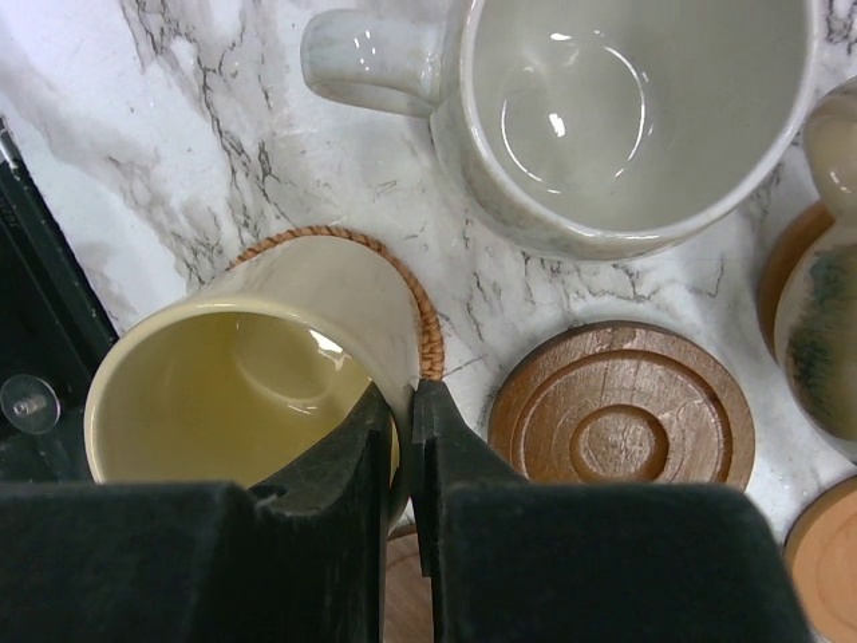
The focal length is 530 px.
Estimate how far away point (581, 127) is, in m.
0.196
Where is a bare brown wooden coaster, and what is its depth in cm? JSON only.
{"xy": [617, 401], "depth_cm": 21.7}
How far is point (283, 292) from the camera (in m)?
0.126
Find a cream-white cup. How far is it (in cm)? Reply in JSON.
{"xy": [605, 126], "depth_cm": 19.5}
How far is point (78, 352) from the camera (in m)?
0.242
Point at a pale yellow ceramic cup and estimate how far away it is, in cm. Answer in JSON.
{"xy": [224, 385], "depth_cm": 17.5}
